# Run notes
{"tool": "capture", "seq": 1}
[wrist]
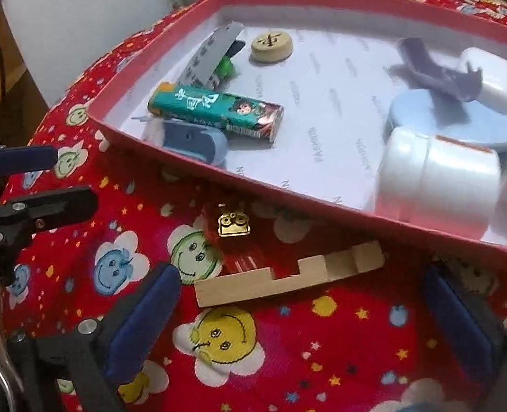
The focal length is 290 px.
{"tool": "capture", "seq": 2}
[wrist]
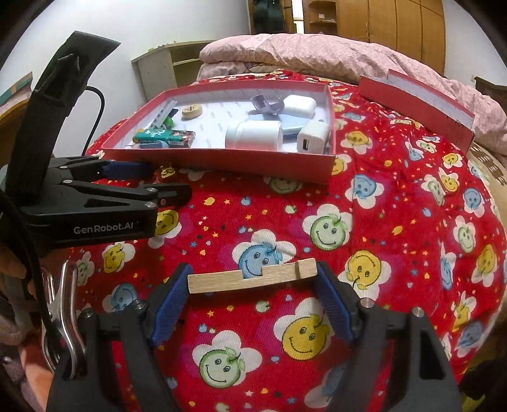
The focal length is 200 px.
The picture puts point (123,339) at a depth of 47 mm.
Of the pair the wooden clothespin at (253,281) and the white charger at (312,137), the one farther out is the white charger.
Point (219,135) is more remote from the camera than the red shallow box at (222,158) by 54 mm.
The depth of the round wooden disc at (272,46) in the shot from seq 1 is 182 mm.
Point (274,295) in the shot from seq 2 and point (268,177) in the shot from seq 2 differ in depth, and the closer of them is point (274,295) in the shot from seq 2.
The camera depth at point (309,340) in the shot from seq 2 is 90 mm.
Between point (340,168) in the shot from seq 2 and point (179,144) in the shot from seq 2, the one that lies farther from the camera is point (179,144) in the shot from seq 2.
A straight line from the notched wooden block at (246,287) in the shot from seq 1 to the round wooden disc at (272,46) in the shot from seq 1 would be 160 mm long.
